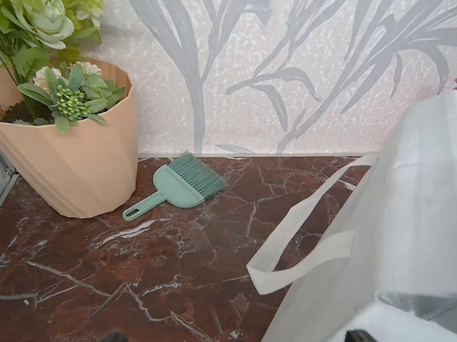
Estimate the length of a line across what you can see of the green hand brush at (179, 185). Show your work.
Physical size: about 18.7 cm
Edges: (124, 218), (209, 168)
Size in pixels = sqrt((209 - 124)^2 + (218 - 168)^2) = 99 px
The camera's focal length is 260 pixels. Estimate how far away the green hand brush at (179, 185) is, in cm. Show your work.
Distance = focal length * physical size / size in pixels = 260 * 18.7 / 99 = 49.1 cm
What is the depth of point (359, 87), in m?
0.579
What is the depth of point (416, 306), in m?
0.098
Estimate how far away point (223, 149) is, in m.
0.628
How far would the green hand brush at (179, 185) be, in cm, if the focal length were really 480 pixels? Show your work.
Distance = focal length * physical size / size in pixels = 480 * 18.7 / 99 = 90.7 cm
